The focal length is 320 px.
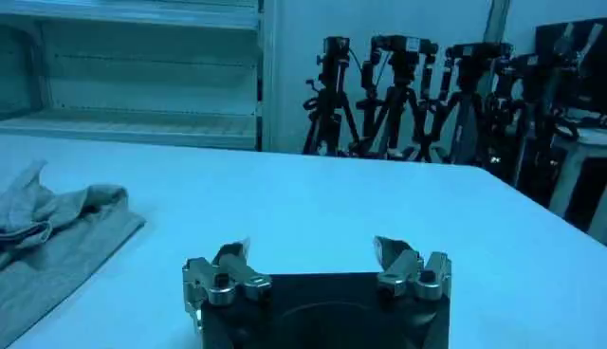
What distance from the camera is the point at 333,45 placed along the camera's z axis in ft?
3.053

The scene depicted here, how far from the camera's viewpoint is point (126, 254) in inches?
11.97

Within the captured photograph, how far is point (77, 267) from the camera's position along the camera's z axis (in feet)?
0.875

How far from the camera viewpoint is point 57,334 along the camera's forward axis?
0.782 ft

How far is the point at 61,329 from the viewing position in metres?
0.240

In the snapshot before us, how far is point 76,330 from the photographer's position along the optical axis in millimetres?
240

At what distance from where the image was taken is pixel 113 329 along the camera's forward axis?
9.29 inches

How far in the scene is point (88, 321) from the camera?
242 millimetres

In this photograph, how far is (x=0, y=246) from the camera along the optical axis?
0.268 m
